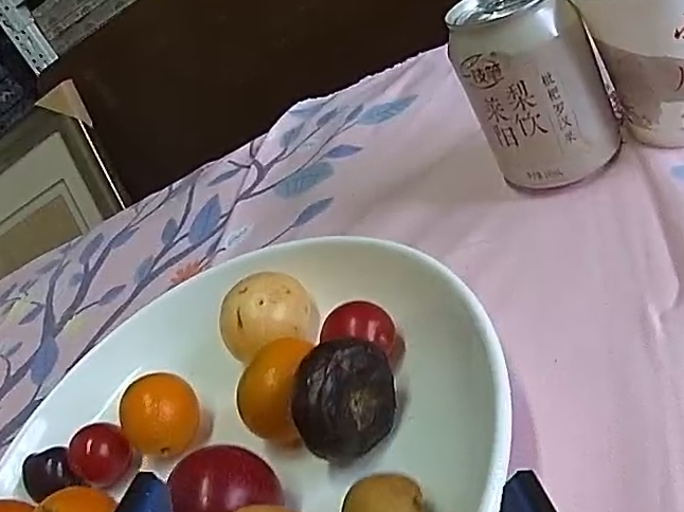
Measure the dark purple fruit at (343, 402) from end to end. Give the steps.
Real span ≈ 4.1 cm
Edges: (343, 337), (343, 460)
Span in pixels = 460 − 337 = 123 px
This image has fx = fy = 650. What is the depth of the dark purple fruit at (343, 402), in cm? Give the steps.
Distance = focal length × real span / span in pixels = 650 × 4.1 / 123 = 21.7 cm
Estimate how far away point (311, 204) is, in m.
0.392
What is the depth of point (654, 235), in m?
0.237
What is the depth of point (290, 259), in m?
0.302
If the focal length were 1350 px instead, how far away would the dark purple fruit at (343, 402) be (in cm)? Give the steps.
Distance = focal length × real span / span in pixels = 1350 × 4.1 / 123 = 45.0 cm
